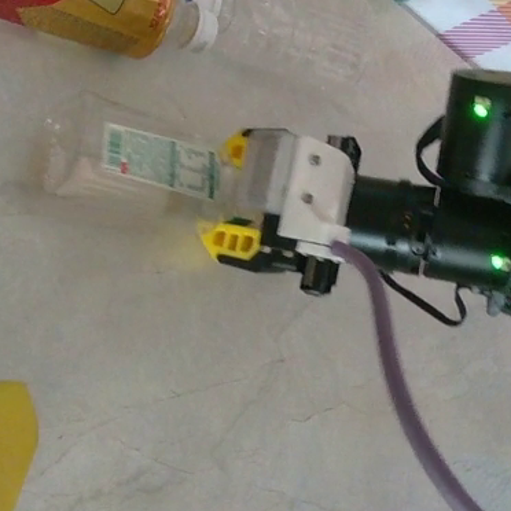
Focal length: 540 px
Is the robot hand farther left than the white cap at pixel column 198, row 33?
[A] Yes
[B] No
Answer: B
So in this frame, is the white-and-green label at pixel column 128, row 164 off to the left or the right of the gripper?
[A] right
[B] left
Answer: B
Determine whether a 10 centimetres forward translation of the gripper leaves the fingertips short of the point level with the white-and-green label at pixel column 128, row 164.
[A] Yes
[B] No
Answer: A
